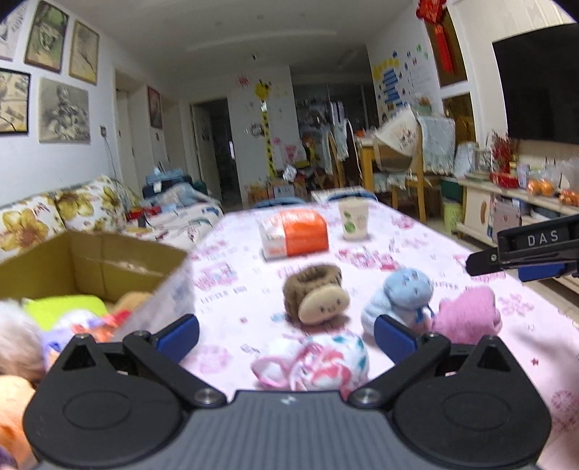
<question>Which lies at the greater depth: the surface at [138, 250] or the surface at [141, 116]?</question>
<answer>My answer is the surface at [141, 116].</answer>
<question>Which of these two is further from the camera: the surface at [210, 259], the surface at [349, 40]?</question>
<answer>The surface at [349, 40] is further.</answer>
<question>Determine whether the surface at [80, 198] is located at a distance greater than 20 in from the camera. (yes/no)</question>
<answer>Yes.</answer>
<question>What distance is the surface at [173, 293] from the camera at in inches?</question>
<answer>8.8 in from the camera.</answer>
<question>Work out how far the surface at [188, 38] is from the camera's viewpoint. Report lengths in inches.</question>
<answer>77.8 in.</answer>
